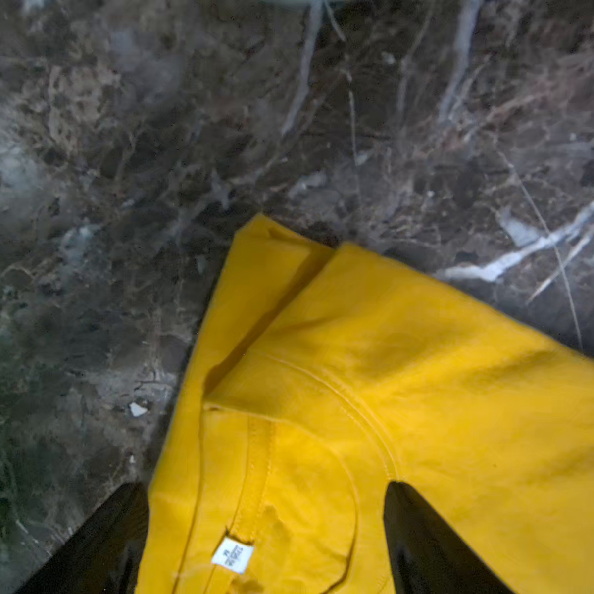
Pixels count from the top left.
sideways and vertical correction to aim the gripper at the label sticker (cm)? -> 1.2 cm left / 6.1 cm down
how much further forward from the jaw tips to the label sticker
Use cm. -> approx. 1.8 cm
